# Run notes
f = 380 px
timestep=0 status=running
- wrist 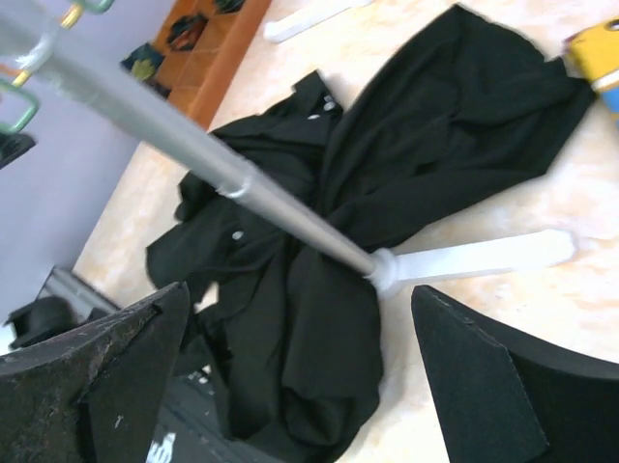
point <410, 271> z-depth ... 0.41m
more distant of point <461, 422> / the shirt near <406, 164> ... the shirt near <406, 164>
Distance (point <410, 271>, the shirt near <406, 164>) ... 0.12m
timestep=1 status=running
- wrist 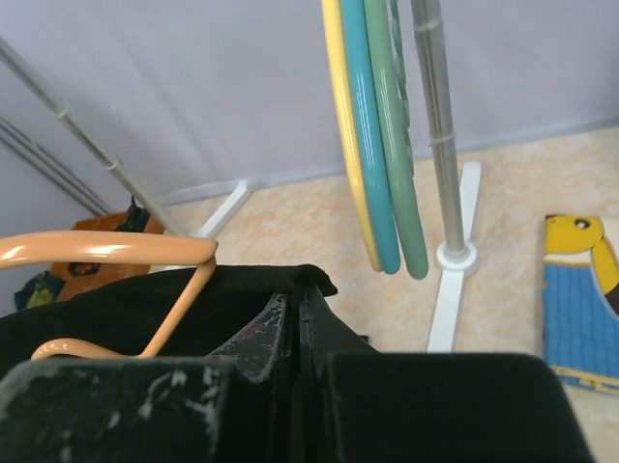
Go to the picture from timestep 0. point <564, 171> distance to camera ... 0.38m
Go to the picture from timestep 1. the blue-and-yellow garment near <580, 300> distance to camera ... 0.45m
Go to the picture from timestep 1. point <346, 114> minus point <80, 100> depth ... -0.55m
